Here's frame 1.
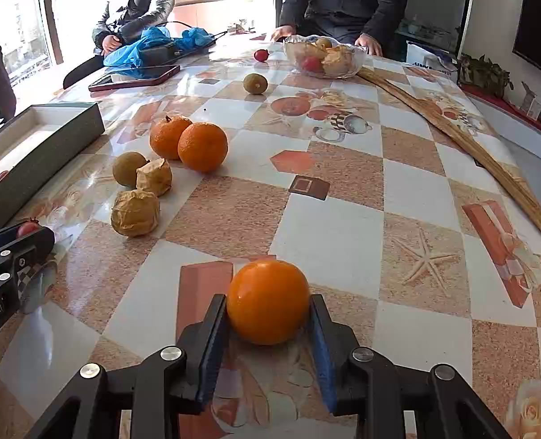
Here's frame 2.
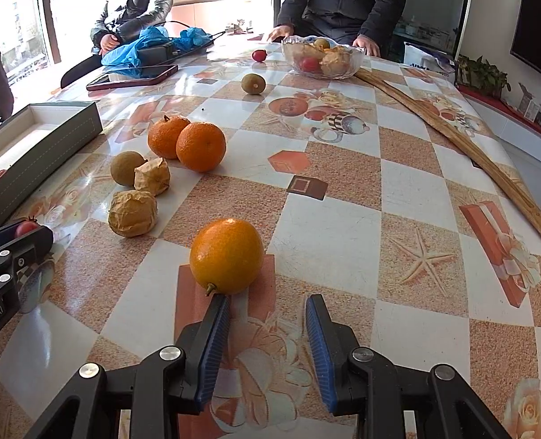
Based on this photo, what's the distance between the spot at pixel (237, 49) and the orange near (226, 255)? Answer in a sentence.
That's roughly 0.512 metres.
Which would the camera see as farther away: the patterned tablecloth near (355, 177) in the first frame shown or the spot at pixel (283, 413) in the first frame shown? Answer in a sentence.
I'd go with the patterned tablecloth near (355, 177) in the first frame shown.
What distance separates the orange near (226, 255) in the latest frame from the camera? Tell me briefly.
0.111 metres or so.
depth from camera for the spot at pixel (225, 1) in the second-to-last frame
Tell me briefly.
About 1.250 metres from the camera.
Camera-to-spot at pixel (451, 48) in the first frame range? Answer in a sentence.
The depth is 1.232 metres.
